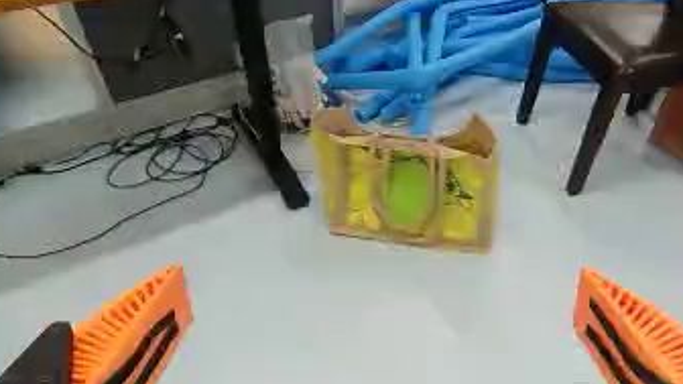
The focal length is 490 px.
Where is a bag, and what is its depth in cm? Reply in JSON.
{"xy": [391, 187], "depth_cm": 129.3}
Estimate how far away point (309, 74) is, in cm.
158.1
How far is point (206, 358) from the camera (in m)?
1.074
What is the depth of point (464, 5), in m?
1.989
